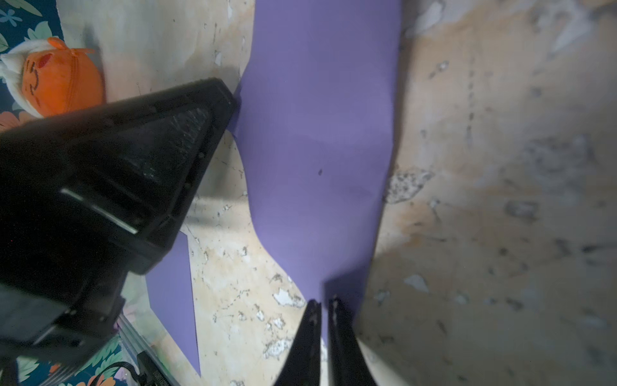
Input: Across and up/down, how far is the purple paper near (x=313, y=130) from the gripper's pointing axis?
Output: The sideways and vertical offset from the gripper's axis to the purple paper near (x=313, y=130) is 3 millimeters to the left and 68 millimeters up.
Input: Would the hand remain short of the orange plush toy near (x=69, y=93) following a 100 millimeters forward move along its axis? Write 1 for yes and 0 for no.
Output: 1
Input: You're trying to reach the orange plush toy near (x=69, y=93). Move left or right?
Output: The orange plush toy near (x=69, y=93) lies to the gripper's left.
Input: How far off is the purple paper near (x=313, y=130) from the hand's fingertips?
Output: The purple paper near (x=313, y=130) sits 73 millimeters from the gripper's fingertips.
